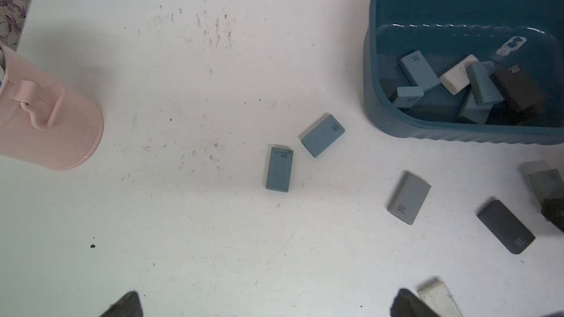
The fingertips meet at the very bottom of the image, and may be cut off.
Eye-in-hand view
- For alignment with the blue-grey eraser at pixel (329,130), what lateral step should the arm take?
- Right by 68 mm
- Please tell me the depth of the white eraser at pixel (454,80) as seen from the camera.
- 283 mm
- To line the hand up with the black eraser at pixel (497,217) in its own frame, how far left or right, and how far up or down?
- Right by 229 mm, down by 74 mm
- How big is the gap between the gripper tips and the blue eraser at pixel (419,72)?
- 296 mm
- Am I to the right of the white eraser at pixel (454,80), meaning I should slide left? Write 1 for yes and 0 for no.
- 0
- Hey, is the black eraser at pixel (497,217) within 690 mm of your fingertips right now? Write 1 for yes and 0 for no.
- 1
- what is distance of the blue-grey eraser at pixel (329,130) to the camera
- 285 mm
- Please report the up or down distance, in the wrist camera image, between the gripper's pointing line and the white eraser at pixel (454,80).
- Up by 36 mm
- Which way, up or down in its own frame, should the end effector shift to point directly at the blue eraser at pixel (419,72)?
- Up
